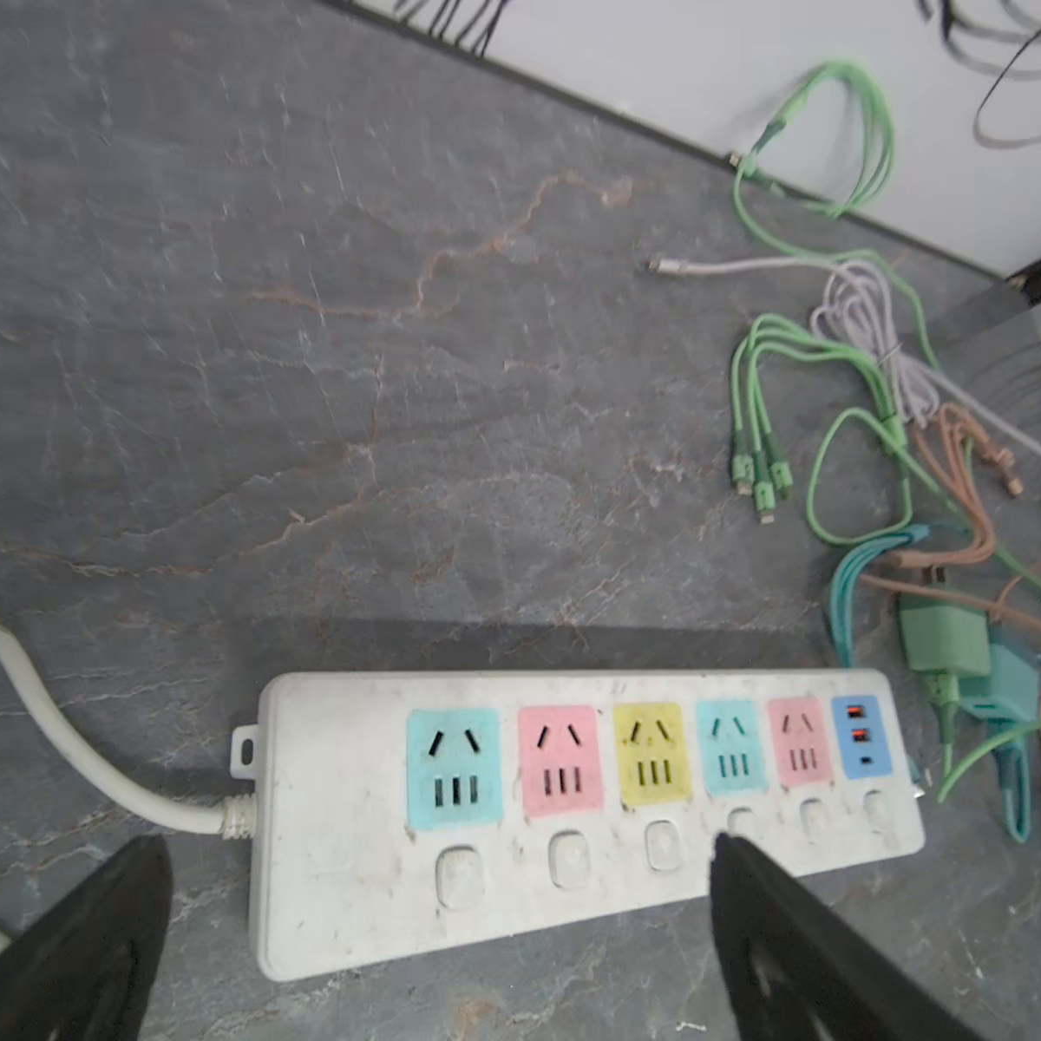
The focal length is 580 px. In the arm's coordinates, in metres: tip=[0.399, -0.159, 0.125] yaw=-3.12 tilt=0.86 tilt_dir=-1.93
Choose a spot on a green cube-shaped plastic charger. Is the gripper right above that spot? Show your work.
Green cube-shaped plastic charger: pixel (946, 631)
Going straight down, the gripper lands at: (314, 805)
Gap right in the picture ≈ 0.359 m
Gap up in the picture ≈ 0.066 m
Picture right, in the arm's axes = (cos(yaw), sin(yaw)) = (cos(-3.12), sin(-3.12)) = (-1.000, -0.022)
Picture up, in the arm's axes = (-sin(yaw), cos(yaw)) = (0.022, -1.000)
Move = gap right · picture right + gap up · picture up = 0.359 · (-1.000, -0.022) + 0.066 · (0.022, -1.000) = (-0.358, -0.074) m
Goal = tip + move = (0.399, -0.159) + (-0.358, -0.074) = (0.041, -0.233) m
Distance to move = √((-0.358)² + (-0.074)²) = 0.366 m
Lined up (within 0.02 m)? 0.366 ≥ 0.02, so no
